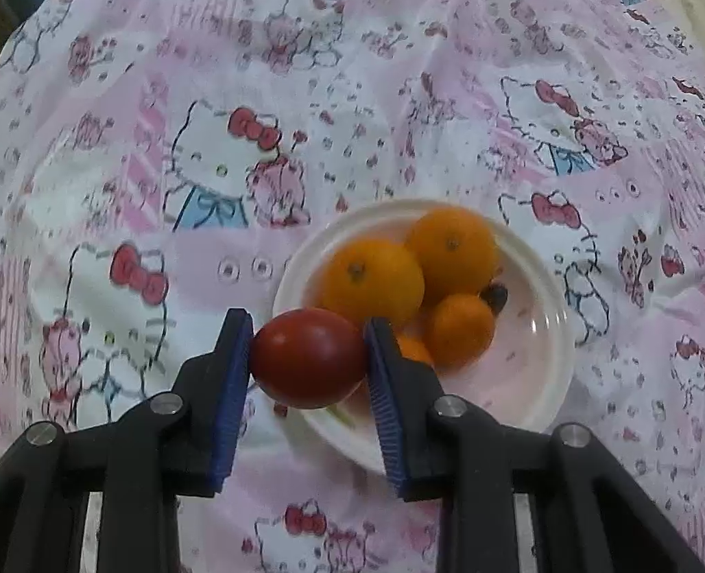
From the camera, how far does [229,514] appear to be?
0.203 meters

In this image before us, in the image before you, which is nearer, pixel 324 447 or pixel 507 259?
pixel 324 447

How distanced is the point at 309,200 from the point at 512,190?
0.554 ft

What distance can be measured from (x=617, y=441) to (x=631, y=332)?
0.093m

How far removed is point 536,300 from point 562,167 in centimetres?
14.3

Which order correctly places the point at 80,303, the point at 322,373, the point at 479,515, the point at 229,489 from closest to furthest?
the point at 479,515 → the point at 322,373 → the point at 229,489 → the point at 80,303

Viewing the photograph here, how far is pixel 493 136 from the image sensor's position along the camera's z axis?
1.173 feet

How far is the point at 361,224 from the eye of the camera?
293 mm

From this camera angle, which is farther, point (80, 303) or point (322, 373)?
point (80, 303)

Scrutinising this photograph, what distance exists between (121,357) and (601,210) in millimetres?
385

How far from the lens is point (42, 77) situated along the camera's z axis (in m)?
0.273

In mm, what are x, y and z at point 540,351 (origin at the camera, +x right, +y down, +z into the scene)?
(128, 48, 268)

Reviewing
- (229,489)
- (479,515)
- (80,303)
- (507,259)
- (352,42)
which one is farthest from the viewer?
(352,42)

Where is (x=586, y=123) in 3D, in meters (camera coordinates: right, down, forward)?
(0.249, -0.156, 0.367)

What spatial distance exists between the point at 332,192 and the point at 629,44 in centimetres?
55.1

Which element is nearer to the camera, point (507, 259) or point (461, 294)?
point (461, 294)

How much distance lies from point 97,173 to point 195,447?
0.276 meters

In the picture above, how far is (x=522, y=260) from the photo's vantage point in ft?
0.964

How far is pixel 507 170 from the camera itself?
1.113 ft

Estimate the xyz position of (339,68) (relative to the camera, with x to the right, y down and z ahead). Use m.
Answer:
(-0.009, -0.209, 0.370)

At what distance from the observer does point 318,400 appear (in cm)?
11.0

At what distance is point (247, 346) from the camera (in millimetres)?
110

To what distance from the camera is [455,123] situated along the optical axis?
0.360 meters
